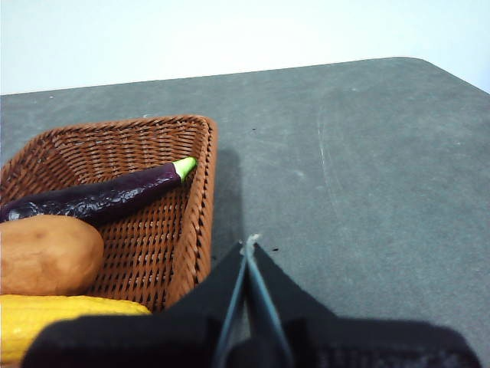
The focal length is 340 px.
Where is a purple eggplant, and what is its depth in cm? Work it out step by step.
Location: (97, 203)
Opposite edges: (96, 183), (105, 222)
Apparent size = sqrt((105 - 96)^2 + (222 - 183)^2) = 40 px
Actual size ≈ 3.6 cm
Depth = focal length * actual size / apparent size = 340 * 3.6 / 40 = 30.6 cm
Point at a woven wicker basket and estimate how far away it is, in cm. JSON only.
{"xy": [157, 251], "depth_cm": 28.8}
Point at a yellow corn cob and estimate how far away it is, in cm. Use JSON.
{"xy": [26, 313], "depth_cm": 19.4}
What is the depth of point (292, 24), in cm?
65.8
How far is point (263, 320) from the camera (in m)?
0.093
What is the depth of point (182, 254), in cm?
22.9
